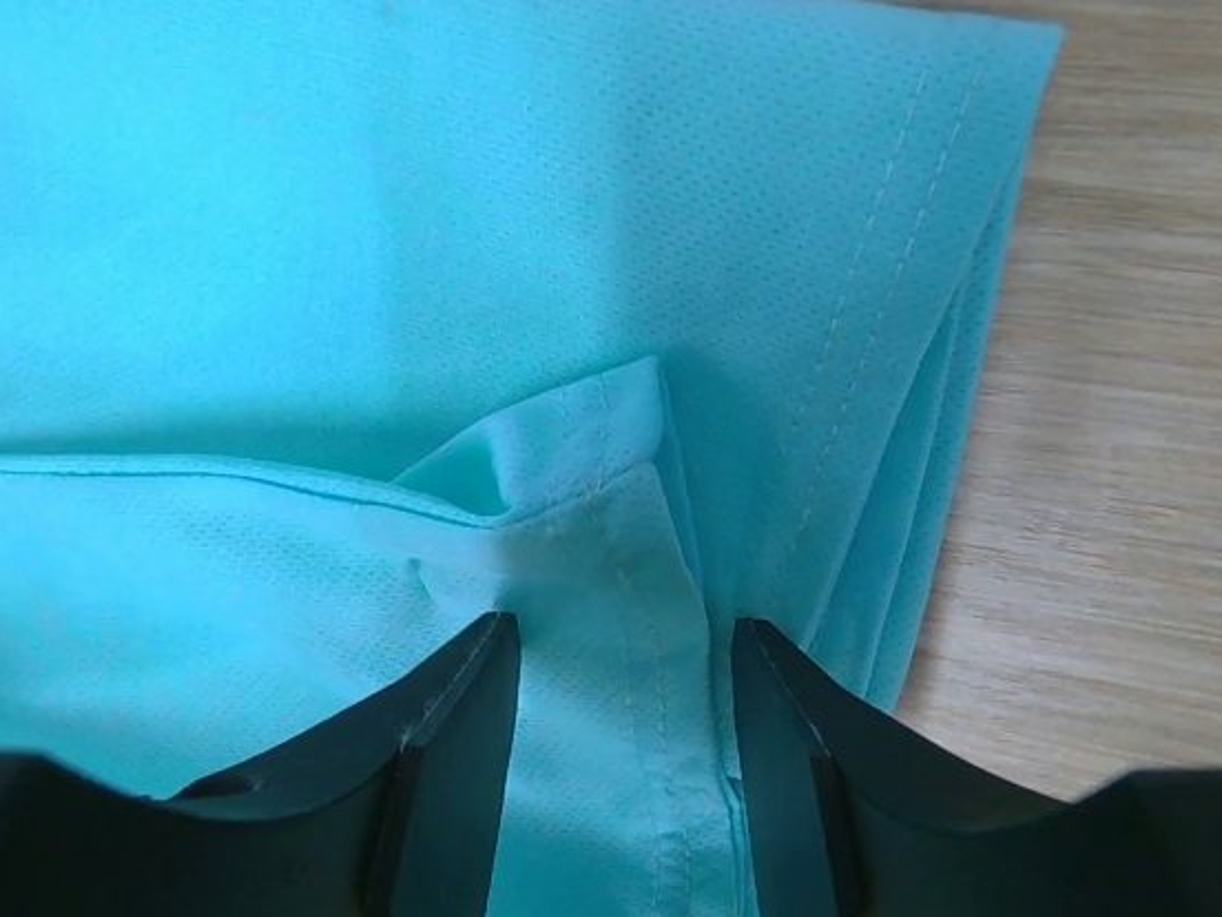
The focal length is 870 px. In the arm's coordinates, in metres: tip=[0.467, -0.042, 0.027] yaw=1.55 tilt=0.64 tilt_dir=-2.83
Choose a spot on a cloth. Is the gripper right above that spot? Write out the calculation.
Cloth: pixel (355, 326)
Spot straight below the gripper: (620, 635)
Offset right in the picture ≈ -0.050 m
Offset up in the picture ≈ 0.050 m
Picture right, in the arm's axes = (cos(yaw), sin(yaw)) = (cos(1.55), sin(1.55)) = (0.021, 1.000)
Picture up, in the arm's axes = (-sin(yaw), cos(yaw)) = (-1.000, 0.021)
Move = offset right × picture right + offset up × picture up = -0.050 × (0.021, 1.000) + 0.050 × (-1.000, 0.021) = (-0.051, -0.049) m
Target = tip + move = (0.467, -0.042) + (-0.051, -0.049) = (0.416, -0.091) m
Length of the move = √((-0.051)² + (-0.049)²) = 0.071 m
Lined up (within 0.02 m)? 0.071 ≥ 0.02, so no
